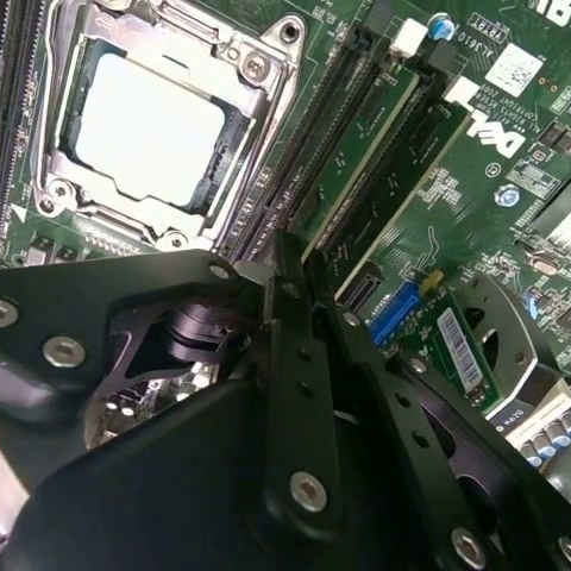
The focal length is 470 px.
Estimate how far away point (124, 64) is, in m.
0.145
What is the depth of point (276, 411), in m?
0.077
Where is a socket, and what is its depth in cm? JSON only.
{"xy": [156, 132], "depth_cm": 15.6}
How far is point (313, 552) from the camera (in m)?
0.060
